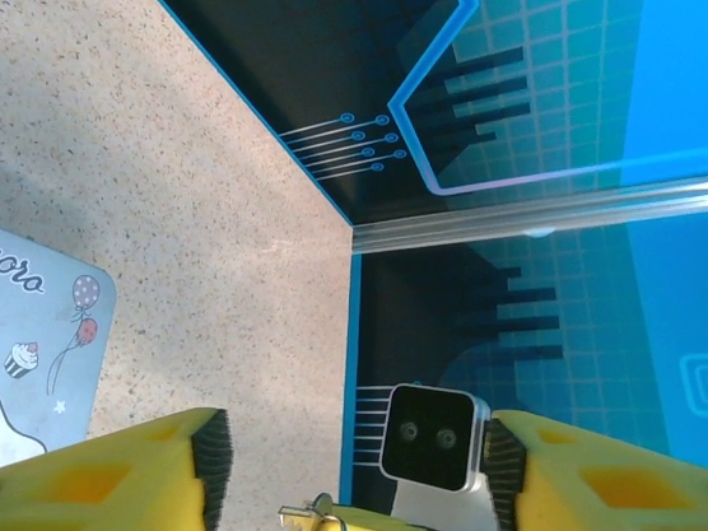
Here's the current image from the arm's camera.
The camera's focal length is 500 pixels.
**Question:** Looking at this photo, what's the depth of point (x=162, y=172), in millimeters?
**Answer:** 416 millimeters

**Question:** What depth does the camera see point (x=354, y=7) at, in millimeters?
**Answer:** 465 millimeters

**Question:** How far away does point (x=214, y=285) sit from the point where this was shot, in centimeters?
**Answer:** 46.7 centimeters

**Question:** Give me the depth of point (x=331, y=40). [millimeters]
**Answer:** 500 millimeters

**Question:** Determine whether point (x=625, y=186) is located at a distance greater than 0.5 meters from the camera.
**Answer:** yes

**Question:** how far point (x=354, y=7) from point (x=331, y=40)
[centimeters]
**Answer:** 4.5 centimeters

